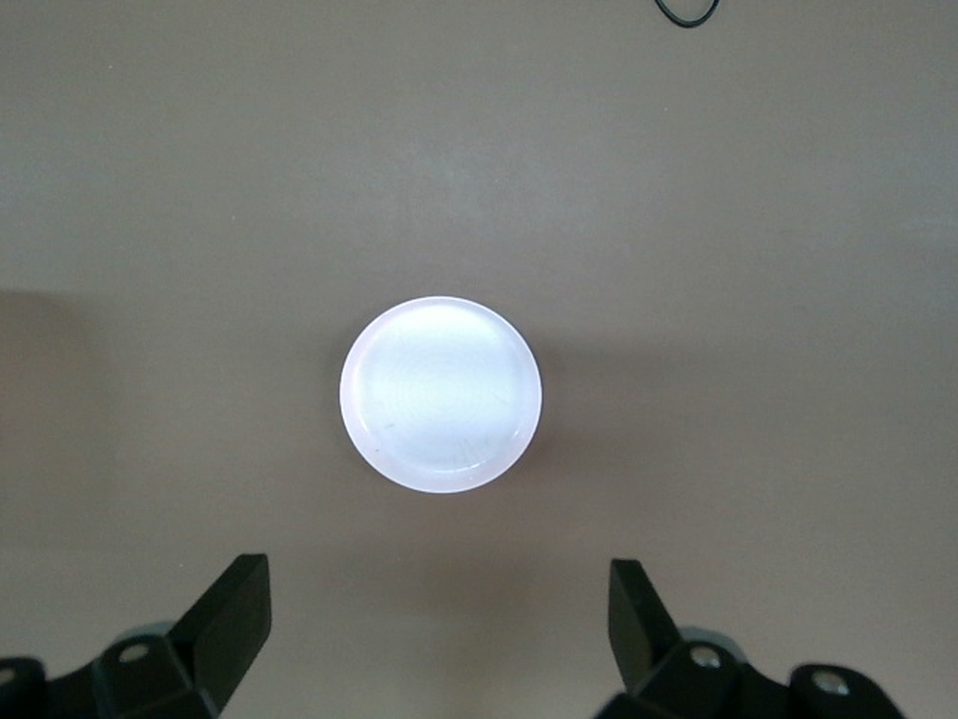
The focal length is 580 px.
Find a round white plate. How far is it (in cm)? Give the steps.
Location: (440, 388)
Edges: (340, 394), (541, 394)
Span in the image = 541 - 340 = 201 px
True span ≈ 18.5 cm
Distance = focal length · true span / span in the image = 580 · 18.5 / 201 = 53.4 cm
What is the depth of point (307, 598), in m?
0.584
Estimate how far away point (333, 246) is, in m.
0.532
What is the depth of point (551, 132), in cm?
51.6
